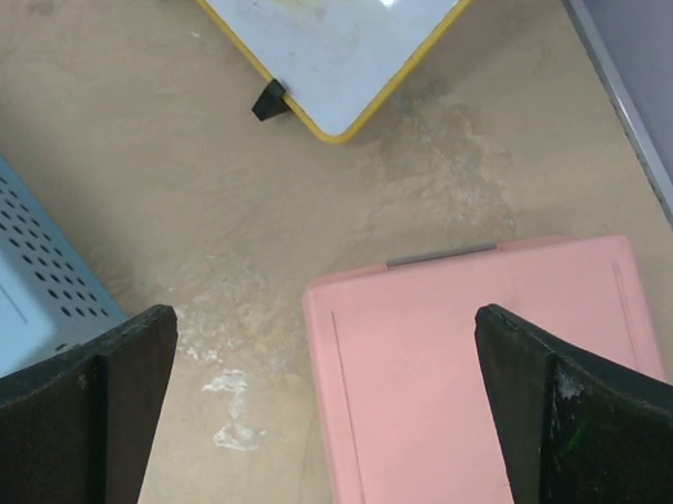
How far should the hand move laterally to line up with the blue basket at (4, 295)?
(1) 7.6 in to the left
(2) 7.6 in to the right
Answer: (1) 7.6 in to the left
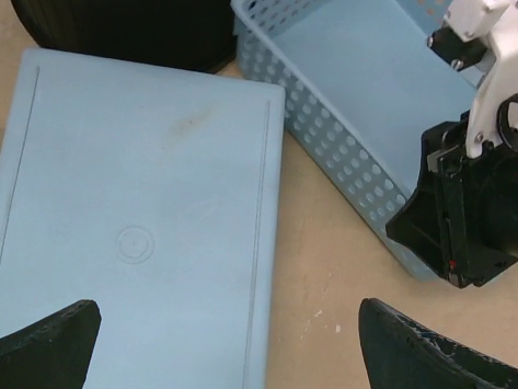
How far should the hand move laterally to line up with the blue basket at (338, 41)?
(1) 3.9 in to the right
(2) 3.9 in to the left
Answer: (1) 3.9 in to the right
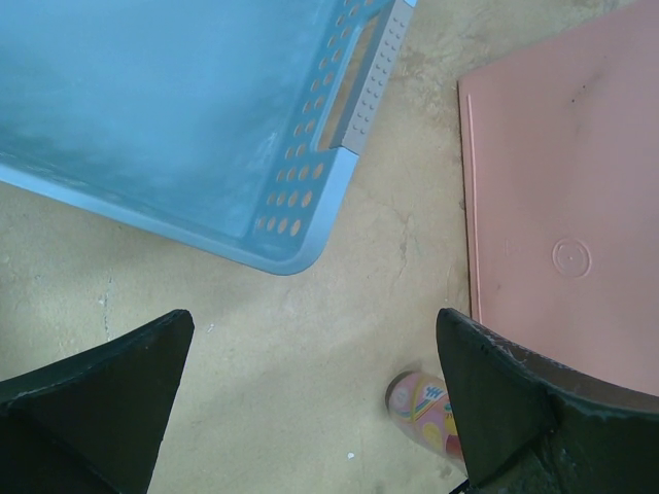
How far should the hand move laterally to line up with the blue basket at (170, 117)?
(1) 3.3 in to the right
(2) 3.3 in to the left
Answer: (2) 3.3 in to the left
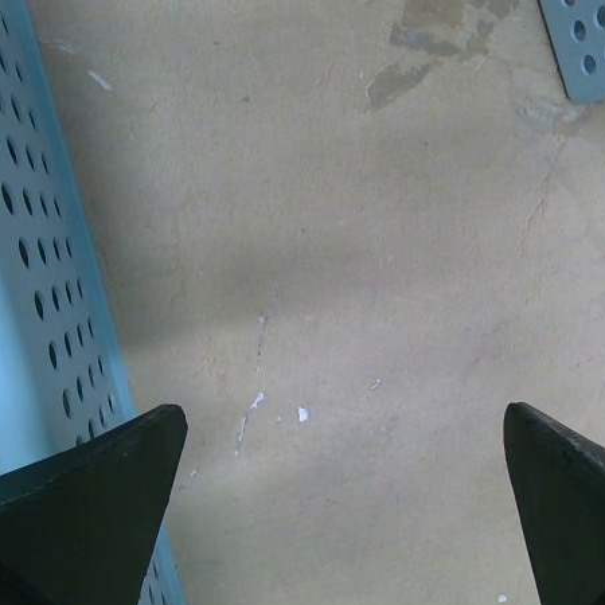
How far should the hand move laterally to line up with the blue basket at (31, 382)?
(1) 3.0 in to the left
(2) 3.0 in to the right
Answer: (1) 3.0 in to the left
